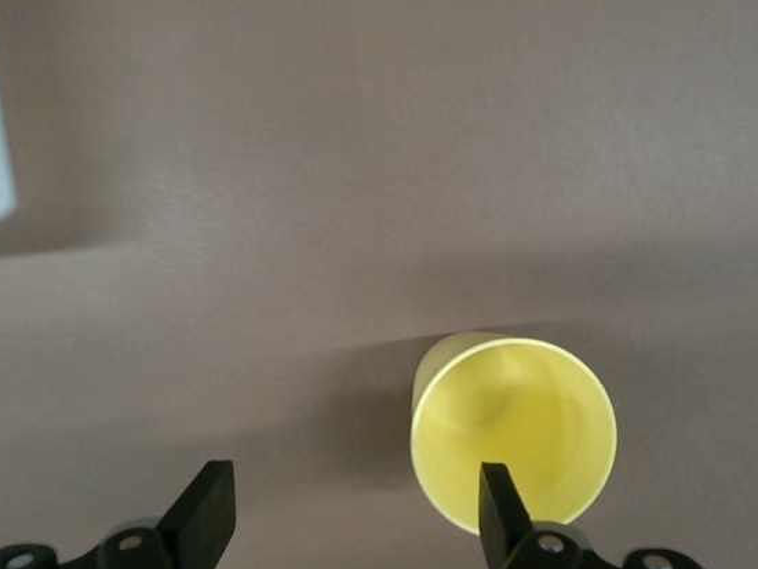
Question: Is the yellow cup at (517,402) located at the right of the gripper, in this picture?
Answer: Yes

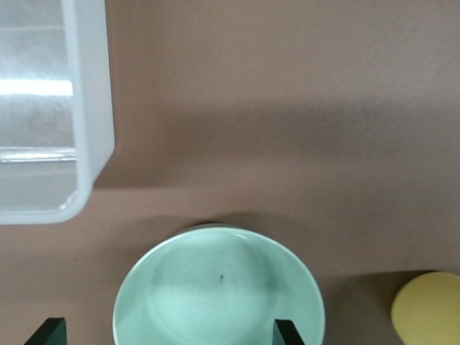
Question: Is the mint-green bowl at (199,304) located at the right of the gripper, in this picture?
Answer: Yes

